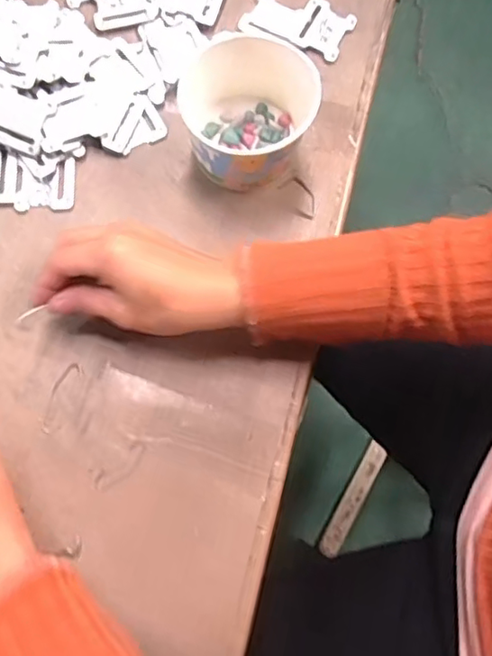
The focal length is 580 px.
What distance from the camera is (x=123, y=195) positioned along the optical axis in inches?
16.82

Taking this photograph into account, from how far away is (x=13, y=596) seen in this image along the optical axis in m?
0.283

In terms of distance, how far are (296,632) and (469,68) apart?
1.426 meters

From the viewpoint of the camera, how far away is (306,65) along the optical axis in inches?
14.90

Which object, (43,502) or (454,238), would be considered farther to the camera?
(43,502)

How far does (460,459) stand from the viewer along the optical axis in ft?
1.733

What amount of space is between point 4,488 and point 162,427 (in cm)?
10.9

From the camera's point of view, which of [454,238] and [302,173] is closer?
[454,238]

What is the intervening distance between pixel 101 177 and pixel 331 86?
0.659 feet

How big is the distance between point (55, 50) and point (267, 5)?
7.30 inches

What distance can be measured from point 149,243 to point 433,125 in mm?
1337

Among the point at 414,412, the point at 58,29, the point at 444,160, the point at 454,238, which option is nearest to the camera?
the point at 454,238

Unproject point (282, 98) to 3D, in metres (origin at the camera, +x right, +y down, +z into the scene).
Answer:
(0.028, -0.175, 0.423)

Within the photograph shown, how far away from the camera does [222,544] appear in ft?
1.257

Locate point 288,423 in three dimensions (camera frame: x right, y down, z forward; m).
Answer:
(0.027, 0.060, 0.404)

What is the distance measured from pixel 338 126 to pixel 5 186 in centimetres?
26.2

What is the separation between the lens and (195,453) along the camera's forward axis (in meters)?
0.394

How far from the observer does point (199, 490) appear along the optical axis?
15.31 inches

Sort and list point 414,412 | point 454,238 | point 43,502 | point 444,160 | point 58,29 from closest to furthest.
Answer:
point 454,238, point 43,502, point 58,29, point 414,412, point 444,160

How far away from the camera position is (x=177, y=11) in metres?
0.455

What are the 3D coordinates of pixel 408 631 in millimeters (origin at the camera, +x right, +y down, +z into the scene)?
(122, 225, 496)

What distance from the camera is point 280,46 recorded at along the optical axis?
0.381 m

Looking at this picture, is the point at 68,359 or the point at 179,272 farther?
the point at 68,359
